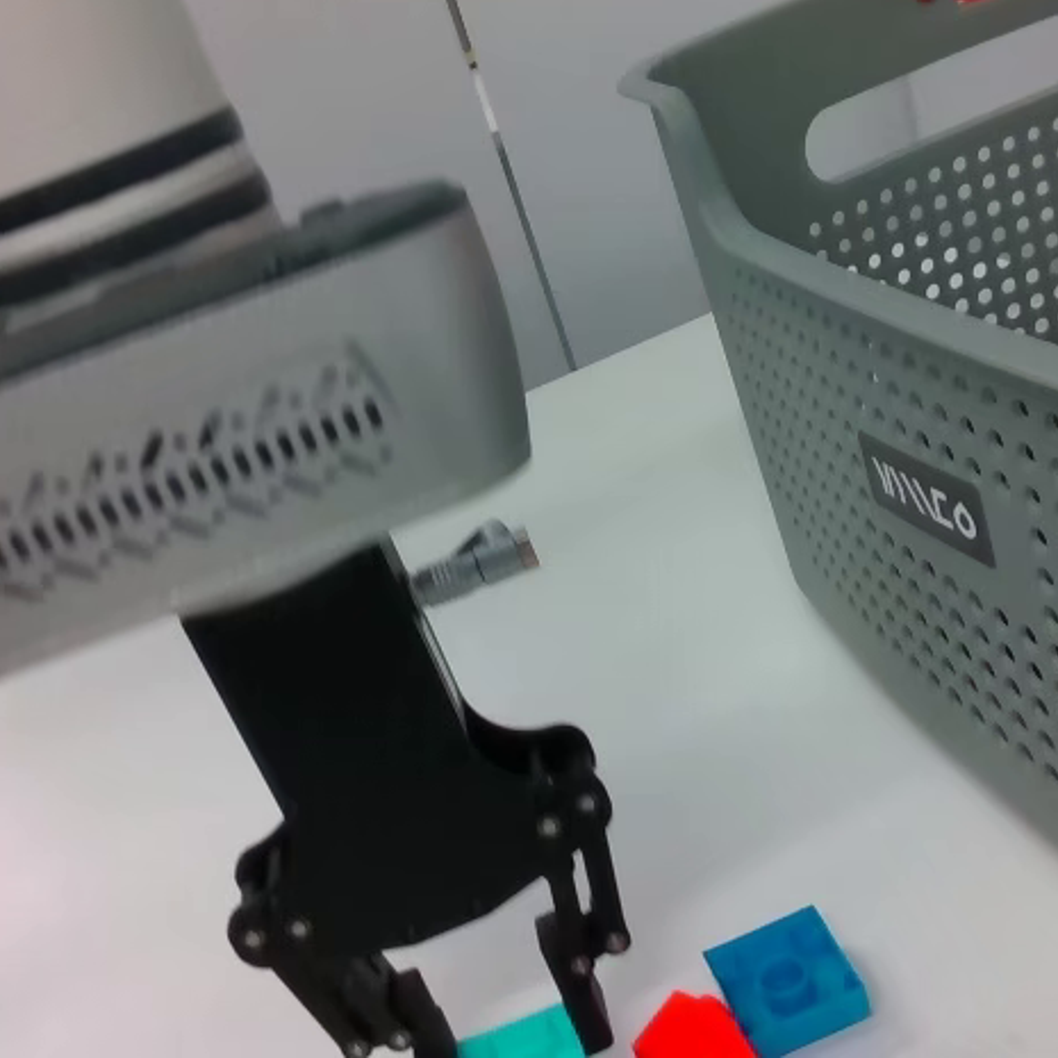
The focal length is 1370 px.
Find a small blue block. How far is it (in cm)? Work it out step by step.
Position in the image: (795, 990)
Endpoints: (733, 1011), (843, 956)
Span in pixels = √((843 − 733)² + (1011 − 956)²) = 123 px
Real span ≈ 3.0 cm
Depth = focal length × real span / span in pixels = 1370 × 3.0 / 123 = 33.4 cm
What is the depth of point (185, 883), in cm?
45.8
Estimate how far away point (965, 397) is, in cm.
28.9
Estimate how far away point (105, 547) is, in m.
0.207
